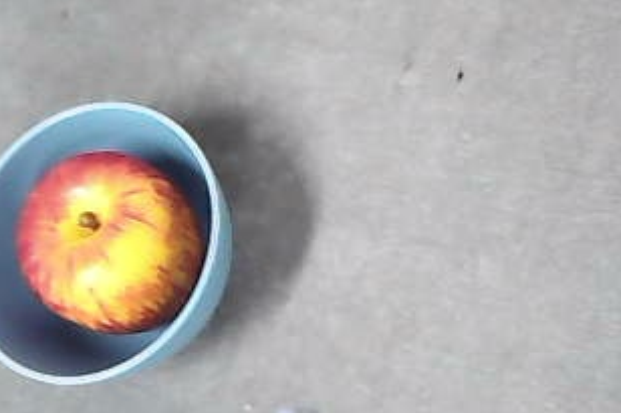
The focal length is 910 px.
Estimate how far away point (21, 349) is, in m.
0.380
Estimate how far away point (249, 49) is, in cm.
43.8
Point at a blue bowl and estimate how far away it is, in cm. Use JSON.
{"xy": [39, 343], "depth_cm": 39.1}
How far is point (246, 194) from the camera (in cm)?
41.9
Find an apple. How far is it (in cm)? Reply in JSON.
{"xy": [105, 236], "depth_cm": 36.1}
